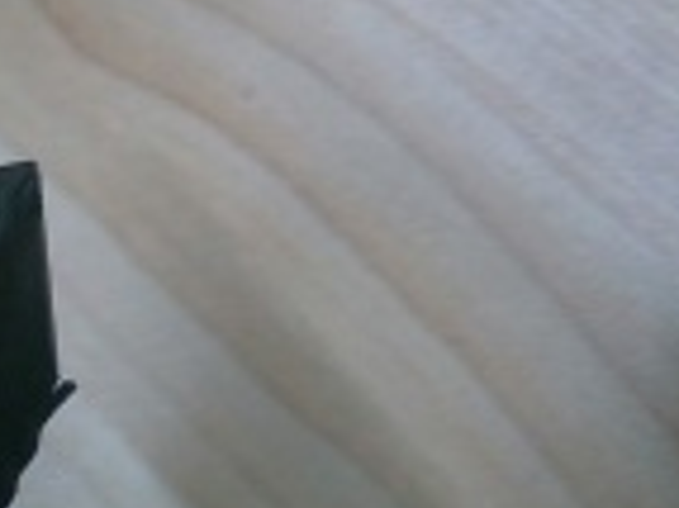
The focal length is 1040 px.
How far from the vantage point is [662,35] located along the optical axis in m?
0.130

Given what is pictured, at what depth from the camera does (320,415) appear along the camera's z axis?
12.1 centimetres

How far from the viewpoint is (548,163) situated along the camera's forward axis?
12.6 cm

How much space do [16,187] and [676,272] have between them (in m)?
0.075

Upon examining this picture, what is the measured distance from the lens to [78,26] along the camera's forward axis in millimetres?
139

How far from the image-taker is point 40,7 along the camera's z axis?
141 millimetres

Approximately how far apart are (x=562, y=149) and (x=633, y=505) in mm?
42

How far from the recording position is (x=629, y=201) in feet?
0.407

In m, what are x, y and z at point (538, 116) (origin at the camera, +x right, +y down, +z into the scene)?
(0.025, -0.017, 0.129)

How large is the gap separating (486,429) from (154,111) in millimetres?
58

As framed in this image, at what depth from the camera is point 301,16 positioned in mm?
136

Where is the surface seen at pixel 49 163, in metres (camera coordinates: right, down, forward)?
(-0.037, -0.012, 0.133)

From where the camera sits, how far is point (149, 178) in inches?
5.16

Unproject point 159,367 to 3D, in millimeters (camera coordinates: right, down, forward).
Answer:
(-21, 13, 124)

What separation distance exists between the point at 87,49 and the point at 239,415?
5.4cm

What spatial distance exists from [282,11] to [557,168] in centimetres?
4.2

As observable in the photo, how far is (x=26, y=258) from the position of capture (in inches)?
3.41

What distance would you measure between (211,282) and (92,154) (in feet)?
0.079
